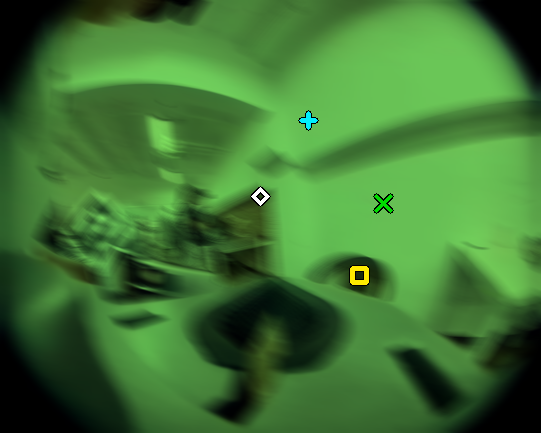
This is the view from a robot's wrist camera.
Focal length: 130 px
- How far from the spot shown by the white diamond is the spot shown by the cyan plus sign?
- Approx. 48.7 inches.
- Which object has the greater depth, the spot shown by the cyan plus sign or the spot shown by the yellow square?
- The spot shown by the cyan plus sign.
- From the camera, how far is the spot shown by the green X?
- Approx. 27.5 inches.
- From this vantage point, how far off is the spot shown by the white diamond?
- Approx. 76.5 inches.
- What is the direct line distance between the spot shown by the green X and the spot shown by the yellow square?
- Approx. 20.9 inches.
